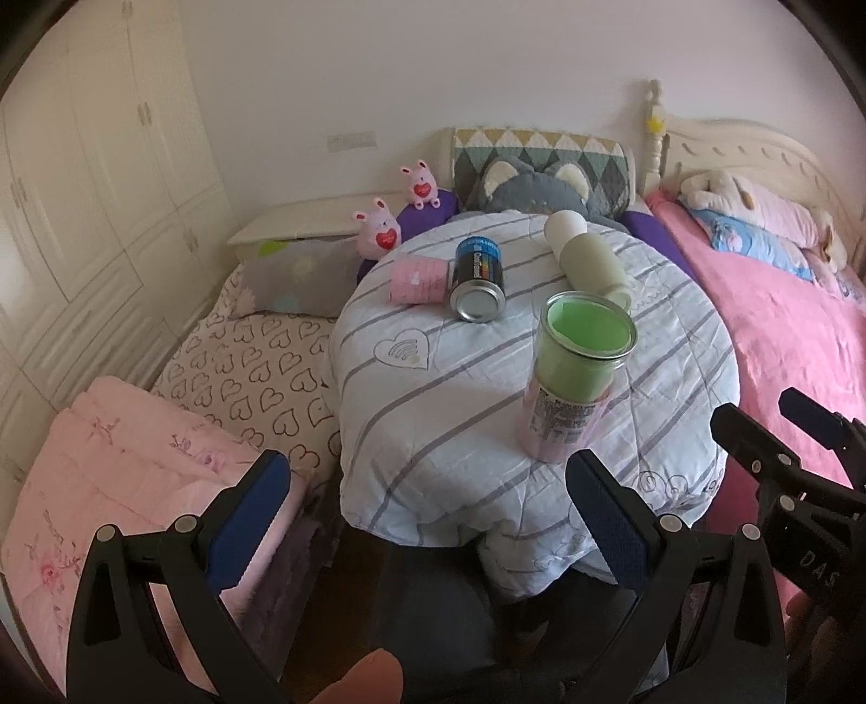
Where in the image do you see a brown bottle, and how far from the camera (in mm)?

I don't see a brown bottle.

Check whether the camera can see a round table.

yes

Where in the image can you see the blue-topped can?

column 479, row 279

